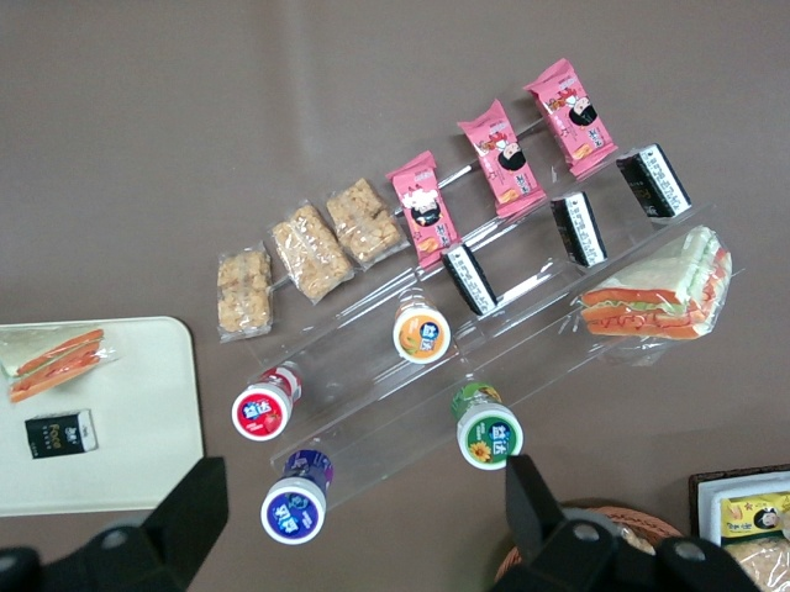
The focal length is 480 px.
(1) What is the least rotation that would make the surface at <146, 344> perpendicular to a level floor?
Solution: 89°
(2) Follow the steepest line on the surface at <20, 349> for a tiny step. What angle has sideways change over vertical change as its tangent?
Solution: 17°
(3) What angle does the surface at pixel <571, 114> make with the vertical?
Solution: 88°
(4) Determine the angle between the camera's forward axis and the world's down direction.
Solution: 6°
